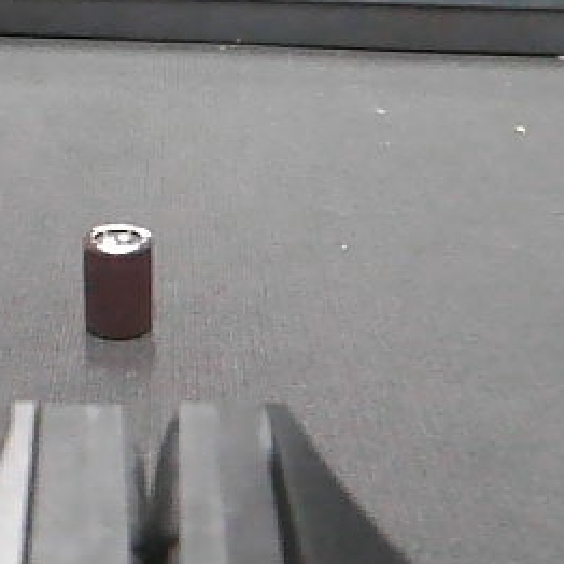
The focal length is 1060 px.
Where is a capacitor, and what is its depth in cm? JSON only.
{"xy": [119, 280], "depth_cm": 44.6}
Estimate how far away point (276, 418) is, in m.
0.112
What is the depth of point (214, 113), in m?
0.745
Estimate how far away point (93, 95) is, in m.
0.775
